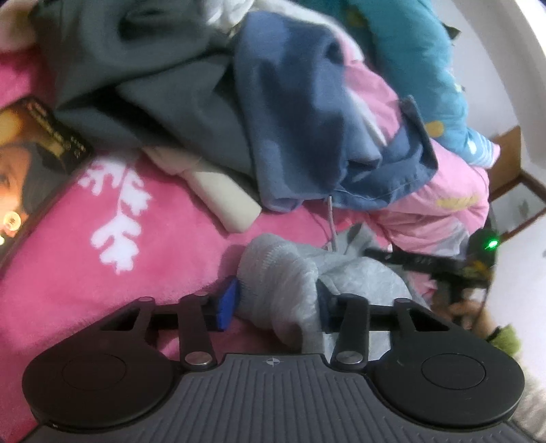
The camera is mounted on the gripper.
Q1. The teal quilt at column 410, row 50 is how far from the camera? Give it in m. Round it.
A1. 0.37

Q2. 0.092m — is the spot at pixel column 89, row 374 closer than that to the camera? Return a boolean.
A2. True

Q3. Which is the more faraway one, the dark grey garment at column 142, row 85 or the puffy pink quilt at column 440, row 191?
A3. puffy pink quilt

